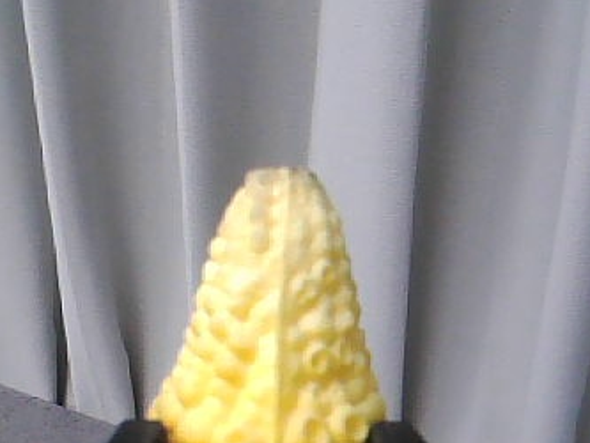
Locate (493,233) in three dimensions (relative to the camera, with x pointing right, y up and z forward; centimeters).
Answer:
(12.8, -0.8, 57.3)

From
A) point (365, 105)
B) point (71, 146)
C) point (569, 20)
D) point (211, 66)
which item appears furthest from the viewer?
point (71, 146)

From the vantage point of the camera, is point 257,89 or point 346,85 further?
point 257,89

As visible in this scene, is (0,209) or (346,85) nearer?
(346,85)

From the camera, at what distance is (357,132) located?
54.6 centimetres

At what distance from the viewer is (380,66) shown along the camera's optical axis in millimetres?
514

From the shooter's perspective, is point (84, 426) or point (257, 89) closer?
point (257, 89)

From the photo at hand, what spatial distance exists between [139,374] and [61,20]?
1.059 feet

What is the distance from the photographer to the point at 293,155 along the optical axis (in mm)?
611

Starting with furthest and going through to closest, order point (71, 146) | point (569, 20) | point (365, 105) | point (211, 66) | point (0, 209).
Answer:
point (0, 209) → point (71, 146) → point (211, 66) → point (365, 105) → point (569, 20)

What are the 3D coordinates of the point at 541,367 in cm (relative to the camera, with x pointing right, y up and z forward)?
(15.9, -9.5, 56.9)

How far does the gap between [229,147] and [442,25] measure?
181 millimetres

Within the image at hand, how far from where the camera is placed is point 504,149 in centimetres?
54.6

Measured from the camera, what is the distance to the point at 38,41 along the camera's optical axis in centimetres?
63.4

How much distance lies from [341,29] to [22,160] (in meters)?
0.333

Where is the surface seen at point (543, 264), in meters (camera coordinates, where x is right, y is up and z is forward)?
(0.155, -0.028, 0.555)

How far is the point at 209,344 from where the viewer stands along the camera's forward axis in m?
0.111

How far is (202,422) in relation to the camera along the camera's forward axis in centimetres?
10.4

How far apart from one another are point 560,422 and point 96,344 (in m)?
0.392

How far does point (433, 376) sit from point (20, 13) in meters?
0.410

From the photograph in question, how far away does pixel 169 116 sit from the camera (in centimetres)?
64.6

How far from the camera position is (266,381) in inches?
4.07

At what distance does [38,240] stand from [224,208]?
0.209m
